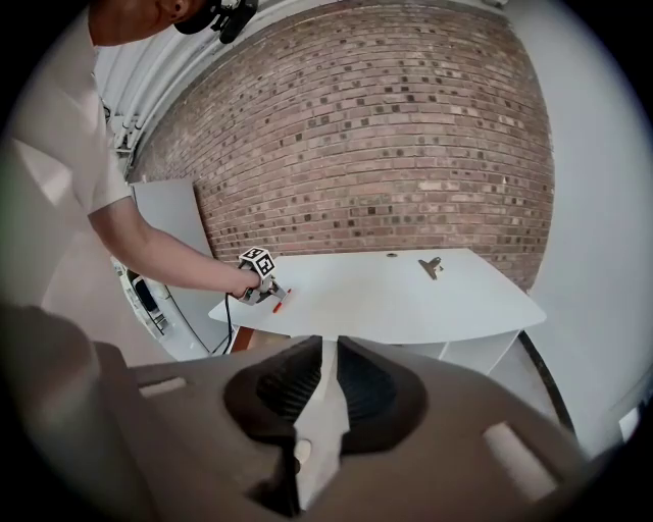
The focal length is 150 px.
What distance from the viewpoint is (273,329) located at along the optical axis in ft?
1.426

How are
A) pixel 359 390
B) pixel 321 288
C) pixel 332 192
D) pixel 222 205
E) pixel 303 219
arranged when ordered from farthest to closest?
pixel 222 205 → pixel 303 219 → pixel 332 192 → pixel 321 288 → pixel 359 390

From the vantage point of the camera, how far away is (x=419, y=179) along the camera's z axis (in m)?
0.664

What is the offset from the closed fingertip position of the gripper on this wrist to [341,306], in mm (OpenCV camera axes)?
(58, 100, 389)

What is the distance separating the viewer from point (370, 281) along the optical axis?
599 millimetres

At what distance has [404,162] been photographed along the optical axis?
25.63 inches

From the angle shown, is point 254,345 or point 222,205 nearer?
point 254,345

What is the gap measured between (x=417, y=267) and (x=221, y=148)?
1484 millimetres

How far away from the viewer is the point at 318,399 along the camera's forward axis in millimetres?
759

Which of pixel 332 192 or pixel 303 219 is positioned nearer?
pixel 332 192

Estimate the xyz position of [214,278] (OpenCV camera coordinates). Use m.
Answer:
(-0.263, 0.044, 0.318)

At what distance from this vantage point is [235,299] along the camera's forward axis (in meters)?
0.613

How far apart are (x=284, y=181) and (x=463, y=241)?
1.116 m

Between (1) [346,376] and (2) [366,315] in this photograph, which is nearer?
(1) [346,376]

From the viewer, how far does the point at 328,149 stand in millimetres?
725

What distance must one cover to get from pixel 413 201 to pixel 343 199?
0.379 meters

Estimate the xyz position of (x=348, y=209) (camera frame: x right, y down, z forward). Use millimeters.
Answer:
(126, -284, 832)

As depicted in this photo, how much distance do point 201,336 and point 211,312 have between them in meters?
0.911

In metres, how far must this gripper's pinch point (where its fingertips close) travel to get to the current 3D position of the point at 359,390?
0.049

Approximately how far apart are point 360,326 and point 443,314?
0.248 metres

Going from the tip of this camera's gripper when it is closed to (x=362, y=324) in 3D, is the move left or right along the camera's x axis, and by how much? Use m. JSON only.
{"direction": "right", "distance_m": 0.111}

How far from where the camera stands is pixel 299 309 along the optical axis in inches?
20.15

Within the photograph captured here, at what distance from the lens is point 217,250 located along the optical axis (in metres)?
1.284

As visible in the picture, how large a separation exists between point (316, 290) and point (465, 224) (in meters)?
0.872

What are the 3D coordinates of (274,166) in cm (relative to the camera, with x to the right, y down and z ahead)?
(-31.2, -57.6, 83.6)

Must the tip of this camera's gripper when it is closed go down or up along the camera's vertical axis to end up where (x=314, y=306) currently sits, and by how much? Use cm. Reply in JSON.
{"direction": "down", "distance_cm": 10.5}

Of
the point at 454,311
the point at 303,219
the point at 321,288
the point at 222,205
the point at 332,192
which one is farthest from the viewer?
the point at 222,205
